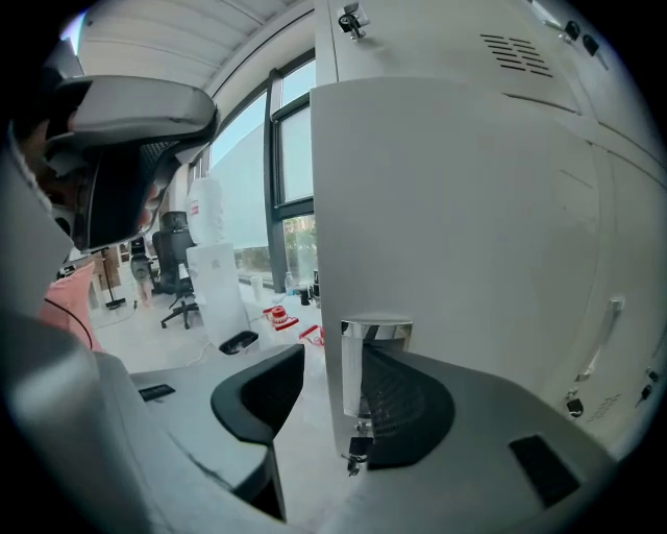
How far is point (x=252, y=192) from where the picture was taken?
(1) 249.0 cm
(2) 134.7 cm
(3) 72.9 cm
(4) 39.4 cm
2
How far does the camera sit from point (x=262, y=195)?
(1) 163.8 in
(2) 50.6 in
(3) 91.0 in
2
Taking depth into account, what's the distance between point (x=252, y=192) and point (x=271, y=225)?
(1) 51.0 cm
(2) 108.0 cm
1
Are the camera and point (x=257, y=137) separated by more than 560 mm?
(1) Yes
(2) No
1
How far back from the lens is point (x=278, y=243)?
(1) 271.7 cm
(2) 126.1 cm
2
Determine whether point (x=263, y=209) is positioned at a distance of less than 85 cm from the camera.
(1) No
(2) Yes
1
